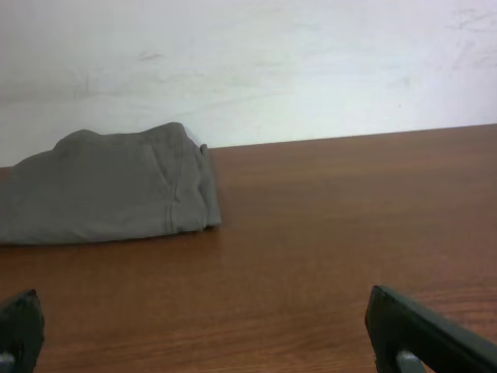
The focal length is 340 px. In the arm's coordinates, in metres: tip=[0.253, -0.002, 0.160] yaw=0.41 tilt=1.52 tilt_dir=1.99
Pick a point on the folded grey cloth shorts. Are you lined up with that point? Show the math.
Folded grey cloth shorts: at (97, 187)
Going straight down, the gripper lands: below the image
Error right in the image ≈ -0.158 m
Error up in the image ≈ 0.337 m
Image right, in the arm's axes = (cos(yaw), sin(yaw)) = (cos(0.41), sin(0.41)) = (0.917, 0.399)
Image up, in the arm's axes = (-sin(yaw), cos(yaw)) = (-0.399, 0.917)
Move = error right · image right + error up · image up = -0.158 · (0.917, 0.399) + 0.337 · (-0.399, 0.917) = (-0.279, 0.246) m
Target = tip + move = (0.253, -0.002) + (-0.279, 0.246) = (-0.026, 0.244) m
Distance to move = √((-0.279)² + 0.246²) = 0.372 m
Lined up (within 0.02 m)? 0.372 ≥ 0.02, so no
